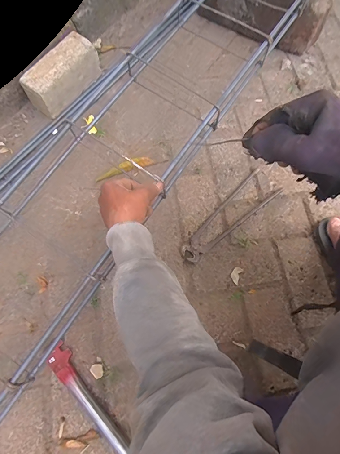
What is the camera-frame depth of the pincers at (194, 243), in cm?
71.8
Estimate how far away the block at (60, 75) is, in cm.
79.2
